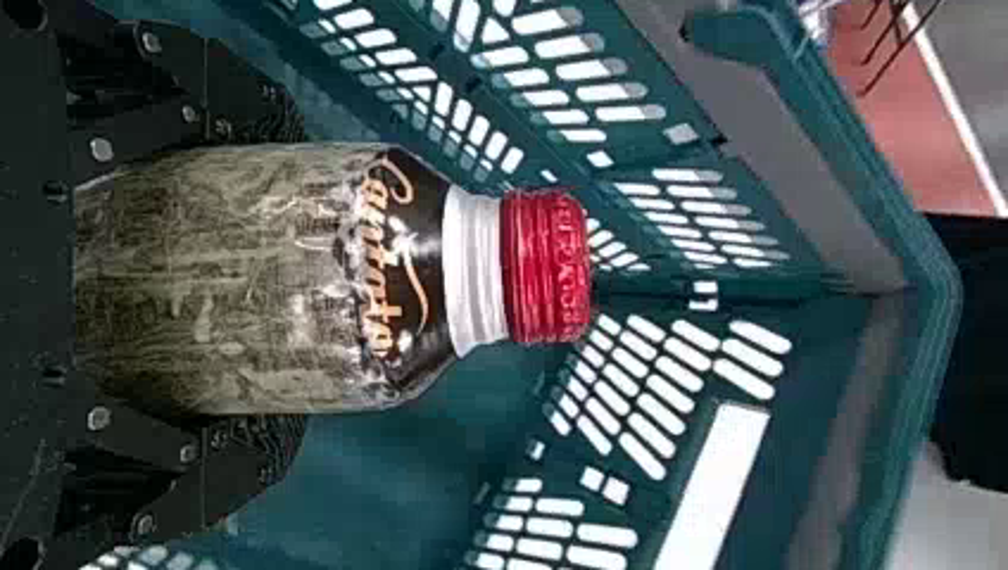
Question: Give me a length estimate for the red cap at (543, 229). In m, please.
Answer: about 0.039 m

Question: How wide must the gripper open to fit around the red cap at (543, 229)? In m, please.
Answer: about 0.022 m

Question: What's the as-the-crow-flies distance from the bottle at (284, 309) to the red cap at (543, 229)? In m, please.
Answer: about 0.064 m

Question: Depth of the crate at (695, 442) from the viewer? In m, please.
Answer: about 0.280 m

